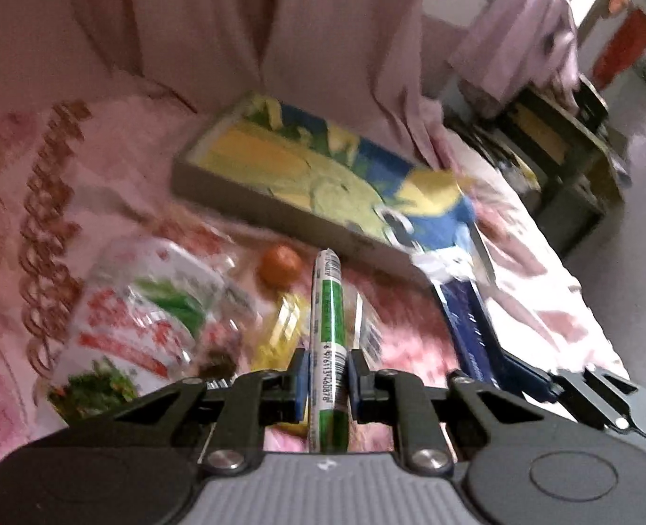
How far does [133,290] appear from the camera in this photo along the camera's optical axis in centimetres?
19.0

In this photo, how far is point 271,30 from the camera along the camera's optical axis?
18.43 inches

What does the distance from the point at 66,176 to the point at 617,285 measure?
2.048m

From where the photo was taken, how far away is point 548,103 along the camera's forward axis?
74.9 centimetres

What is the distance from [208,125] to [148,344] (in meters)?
0.260

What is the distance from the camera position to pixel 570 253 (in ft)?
5.469

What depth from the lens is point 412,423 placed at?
73 mm

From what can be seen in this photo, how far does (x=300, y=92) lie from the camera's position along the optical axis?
57.8 cm

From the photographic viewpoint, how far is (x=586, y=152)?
0.696 meters

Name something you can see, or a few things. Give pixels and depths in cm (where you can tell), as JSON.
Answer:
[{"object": "shallow grey box", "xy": [241, 208], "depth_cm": 30.2}, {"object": "clear red-and-green bag", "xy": [138, 319]}, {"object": "blue sachets", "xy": [467, 319], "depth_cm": 22.5}, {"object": "green-and-white sausage stick", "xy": [327, 319]}]

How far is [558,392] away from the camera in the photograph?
160mm

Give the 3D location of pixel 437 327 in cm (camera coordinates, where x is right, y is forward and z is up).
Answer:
(11.9, 34.7, -6.7)

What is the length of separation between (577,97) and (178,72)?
1.037 m

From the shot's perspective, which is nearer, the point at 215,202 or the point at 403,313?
the point at 215,202

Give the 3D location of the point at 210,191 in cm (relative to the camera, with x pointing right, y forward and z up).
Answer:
(-9.9, 29.3, 6.3)

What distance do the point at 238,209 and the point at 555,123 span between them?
3.004ft

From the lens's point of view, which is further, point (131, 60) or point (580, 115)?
point (580, 115)

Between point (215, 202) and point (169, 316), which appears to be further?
point (215, 202)
